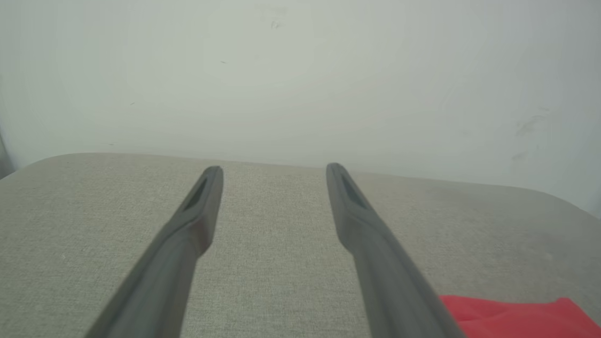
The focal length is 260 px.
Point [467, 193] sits 514 mm from the camera.
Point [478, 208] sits 458 mm from the camera.
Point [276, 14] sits 539 mm from the camera.
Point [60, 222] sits 283 mm from the camera.
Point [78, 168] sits 397 mm from the camera.
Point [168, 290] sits 62 mm from the camera.
